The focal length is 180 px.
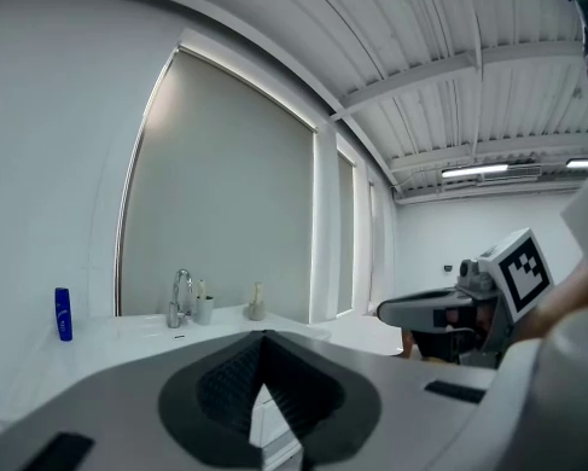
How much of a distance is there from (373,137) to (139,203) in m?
2.73

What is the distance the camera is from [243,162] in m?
1.12

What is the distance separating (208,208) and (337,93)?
5.862 feet

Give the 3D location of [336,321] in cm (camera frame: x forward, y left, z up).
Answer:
(150.4, -38.7, -74.6)

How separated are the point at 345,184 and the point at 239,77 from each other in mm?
1605

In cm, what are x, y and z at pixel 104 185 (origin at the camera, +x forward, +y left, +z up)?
(45.5, 70.3, 20.8)

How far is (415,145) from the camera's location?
2370mm

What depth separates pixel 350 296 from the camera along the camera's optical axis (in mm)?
2204

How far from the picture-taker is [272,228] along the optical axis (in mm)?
1278

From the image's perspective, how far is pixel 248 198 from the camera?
1.13 m

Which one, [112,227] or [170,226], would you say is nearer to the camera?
[112,227]

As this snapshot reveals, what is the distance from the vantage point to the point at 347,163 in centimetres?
231.0

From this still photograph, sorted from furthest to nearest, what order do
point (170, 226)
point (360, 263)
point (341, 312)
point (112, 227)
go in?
point (360, 263), point (341, 312), point (170, 226), point (112, 227)

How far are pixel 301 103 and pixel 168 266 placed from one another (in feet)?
5.44

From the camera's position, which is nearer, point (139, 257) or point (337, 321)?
point (139, 257)

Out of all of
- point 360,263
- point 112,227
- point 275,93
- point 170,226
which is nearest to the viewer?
point 112,227

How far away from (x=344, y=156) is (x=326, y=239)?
1.27 metres

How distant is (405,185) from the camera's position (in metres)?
3.58

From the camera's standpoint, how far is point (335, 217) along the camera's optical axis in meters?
1.65

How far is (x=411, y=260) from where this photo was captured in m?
3.43

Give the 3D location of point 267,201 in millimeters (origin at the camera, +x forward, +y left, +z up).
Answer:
(1258, 182, 244)

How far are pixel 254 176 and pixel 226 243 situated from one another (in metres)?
0.50

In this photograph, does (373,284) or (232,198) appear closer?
(232,198)
